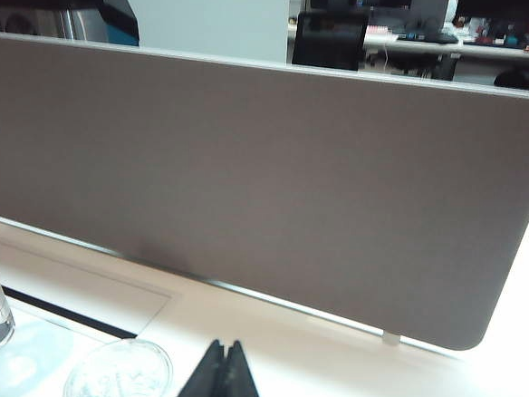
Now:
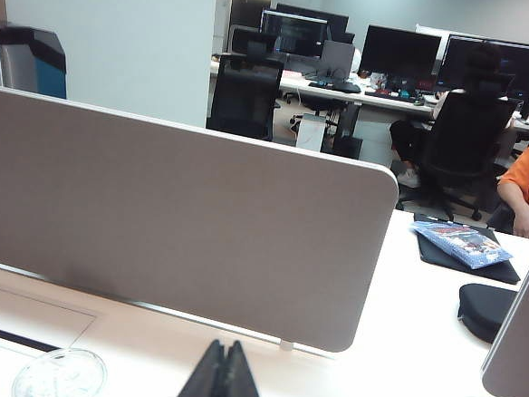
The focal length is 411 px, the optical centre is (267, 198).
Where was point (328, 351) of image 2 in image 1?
[447, 348]
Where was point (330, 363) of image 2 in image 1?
[451, 363]
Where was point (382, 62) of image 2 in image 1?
[484, 6]
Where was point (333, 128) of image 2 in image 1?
hidden
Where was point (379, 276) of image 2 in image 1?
hidden
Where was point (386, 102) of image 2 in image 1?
[490, 51]
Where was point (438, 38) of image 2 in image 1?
out of view
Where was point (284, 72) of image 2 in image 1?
[369, 27]
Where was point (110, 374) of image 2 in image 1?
[184, 365]
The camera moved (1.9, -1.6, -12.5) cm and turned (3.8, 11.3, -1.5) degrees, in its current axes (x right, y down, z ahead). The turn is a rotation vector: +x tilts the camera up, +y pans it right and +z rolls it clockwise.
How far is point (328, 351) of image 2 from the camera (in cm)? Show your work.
Same point in image 1: (447, 348)
Lens distortion: small
Corrected for the turn = (447, 348) rotated by (-3.8, -11.3, 1.5) degrees = (356, 373)
Shift in x = 356 - 328 = 28 px
Pixels from centre = 356 - 267 = 89 px
Depth = (focal length * move right - pixels from centre * move ahead) / shift = (411 * 1.9 - 89 * (-12.5)) / 28 = (780.9 - (-1112.5)) / 28 = 1893.4 / 28 = 67.6 cm
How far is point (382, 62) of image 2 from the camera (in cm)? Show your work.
Same point in image 1: (484, 6)
Lens distortion: small
Corrected for the turn = (484, 6) rotated by (-3.8, -11.3, 1.5) degrees = (389, 56)
Shift in x = 389 - 382 = 7 px, too small to triangulate
Depth ~ 360.7 cm
